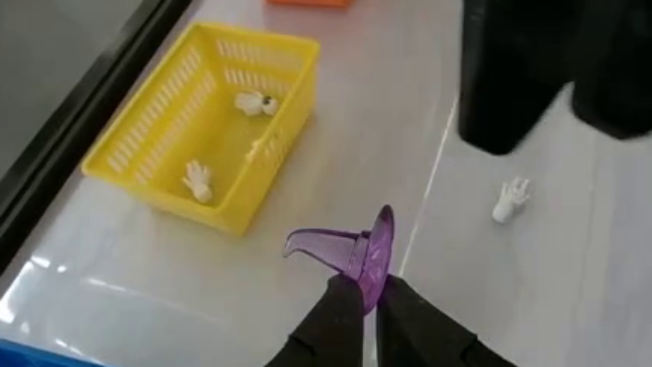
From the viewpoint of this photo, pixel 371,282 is 10.0 cm away.
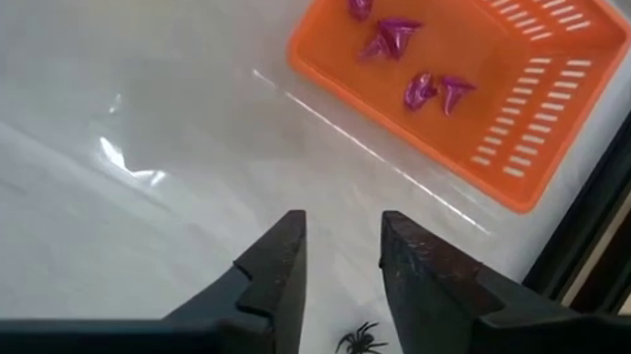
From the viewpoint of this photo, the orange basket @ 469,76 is 25.4 cm away.
